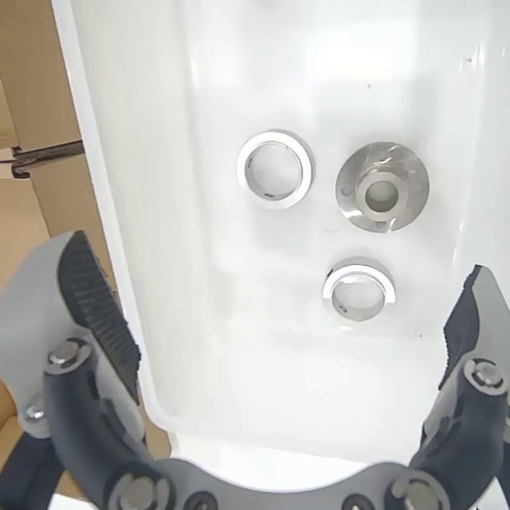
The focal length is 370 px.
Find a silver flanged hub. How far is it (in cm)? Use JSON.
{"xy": [383, 184], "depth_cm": 21.6}
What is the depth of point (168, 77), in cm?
23.8
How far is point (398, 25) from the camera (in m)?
0.199
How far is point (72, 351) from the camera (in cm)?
7.8
